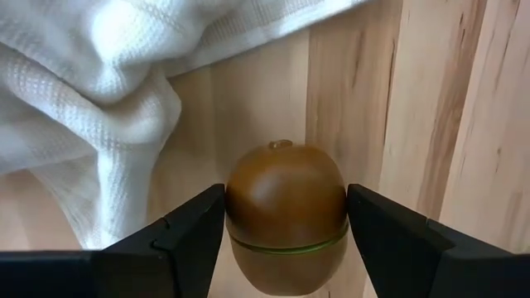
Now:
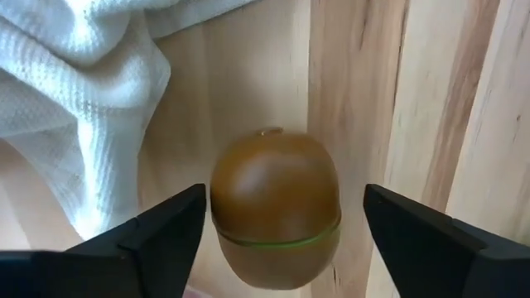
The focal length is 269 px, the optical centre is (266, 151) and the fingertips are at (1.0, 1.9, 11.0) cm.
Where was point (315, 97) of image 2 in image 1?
[312, 128]
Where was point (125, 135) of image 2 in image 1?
[141, 167]
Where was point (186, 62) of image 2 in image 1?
[195, 97]
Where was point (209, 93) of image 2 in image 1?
[215, 125]
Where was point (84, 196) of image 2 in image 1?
[96, 220]
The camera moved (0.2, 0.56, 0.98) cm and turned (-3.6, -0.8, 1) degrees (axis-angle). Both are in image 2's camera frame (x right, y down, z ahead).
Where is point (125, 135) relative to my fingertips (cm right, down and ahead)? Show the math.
Same point in image 1: (141, 167)
Lens distortion: small
Without the rotation = (141, 167) rotated by (3.6, 0.8, -1) degrees = (146, 152)
Parallax in x = 146 − 125 = 21 px
Pixels from centre = 146 − 266 = -120 px
Depth = (focal length × move right − pixels from centre × move ahead) ÷ parallax = (269 × 0.2 − (-120) × 0.98) ÷ 21 = (53.8 − (-117.6)) ÷ 21 = 171.4 ÷ 21 = 8.2 cm
Right of the camera = (x − centre x) × depth ÷ focal length = (125 − 266) × 8.2 ÷ 269 = -4.3 cm
Down from the camera = (y − centre y) × depth ÷ focal length = (135 − 151) × 8.2 ÷ 269 = -0.5 cm
Offset = (right, down, depth) − fingertips = (-4.3, -0.5, 8.2) − (1.0, 1.9, 11.0) = (-5.3, -2.4, -2.8) cm
Would the fingertips close on that exact spot? no
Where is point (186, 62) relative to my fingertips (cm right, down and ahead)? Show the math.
Same point in image 1: (195, 97)
Lens distortion: small
Without the rotation = (195, 97) rotated by (3.6, 0.8, -1) degrees = (197, 81)
Parallax in y = 81 − 62 = 19 px
Pixels from centre = 81 − 151 = -70 px
Depth = (focal length × move down − pixels from centre × move ahead) ÷ parallax = (269 × 0.56 − (-70) × 0.98) ÷ 19 = (150.64 − (-68.6)) ÷ 19 = 219.24 ÷ 19 = 11.5 cm
Right of the camera = (x − centre x) × depth ÷ focal length = (186 − 266) × 11.5 ÷ 269 = -3.4 cm
Down from the camera = (y − centre y) × depth ÷ focal length = (62 − 151) × 11.5 ÷ 269 = -3.8 cm
Offset = (right, down, depth) − fingertips = (-3.4, -3.8, 11.5) − (1.0, 1.9, 11.0) = (-4.4, -5.7, 0.5) cm
Would the fingertips close on that exact spot? no
